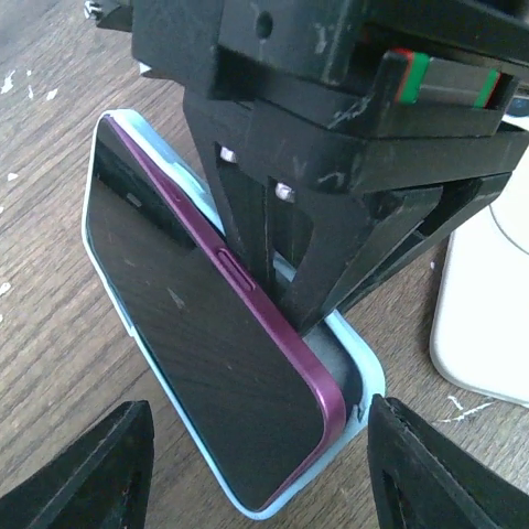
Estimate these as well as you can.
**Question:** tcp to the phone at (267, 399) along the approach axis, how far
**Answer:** 2.3 centimeters.

